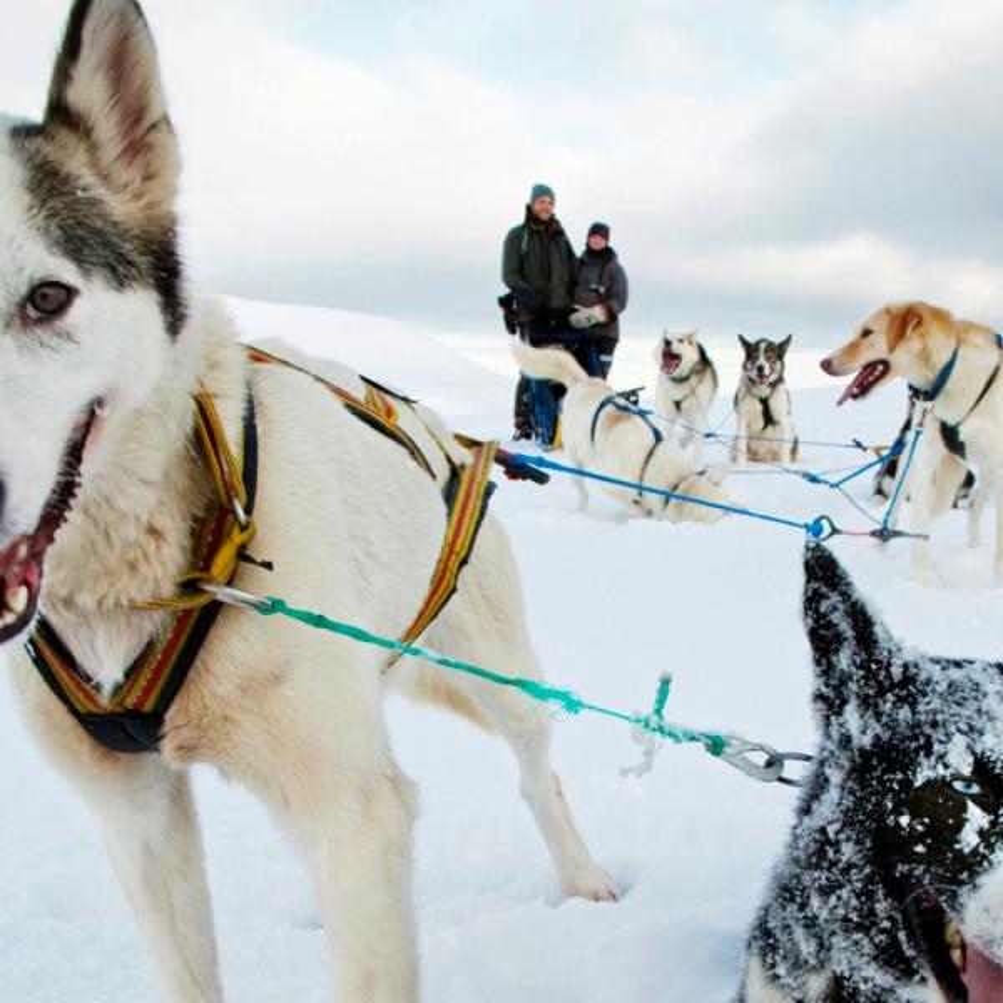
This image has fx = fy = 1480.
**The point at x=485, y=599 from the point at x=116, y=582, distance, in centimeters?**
52.8 cm

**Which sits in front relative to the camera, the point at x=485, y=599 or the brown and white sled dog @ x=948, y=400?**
The point at x=485, y=599

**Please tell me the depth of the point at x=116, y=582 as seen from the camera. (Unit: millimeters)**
1439 mm

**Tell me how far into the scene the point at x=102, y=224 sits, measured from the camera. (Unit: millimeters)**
1400 mm

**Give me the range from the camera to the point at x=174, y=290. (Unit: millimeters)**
1443 mm

